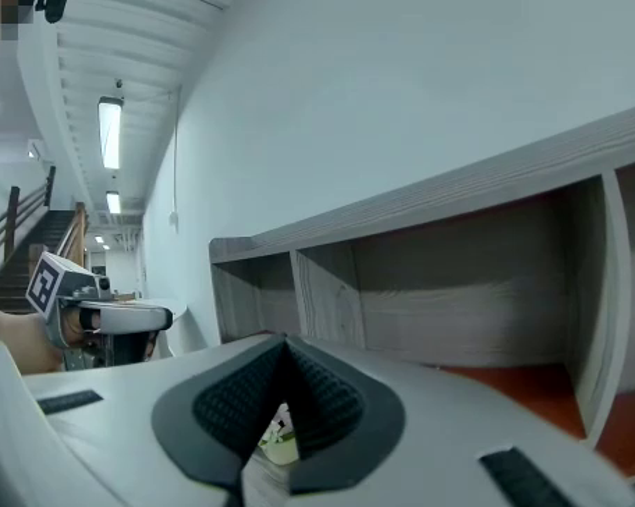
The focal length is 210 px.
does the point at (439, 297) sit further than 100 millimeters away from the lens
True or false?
True.
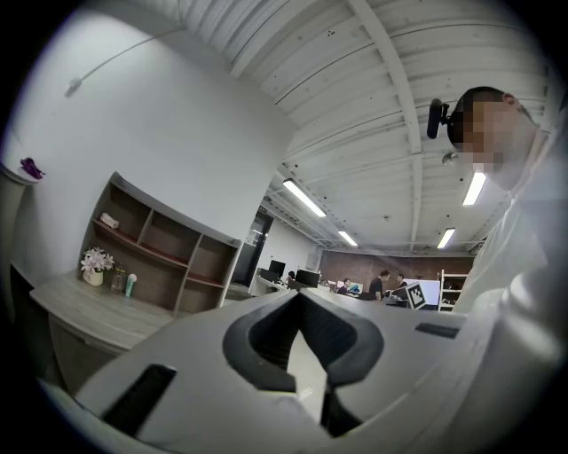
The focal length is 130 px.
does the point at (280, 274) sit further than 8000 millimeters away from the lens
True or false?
False.
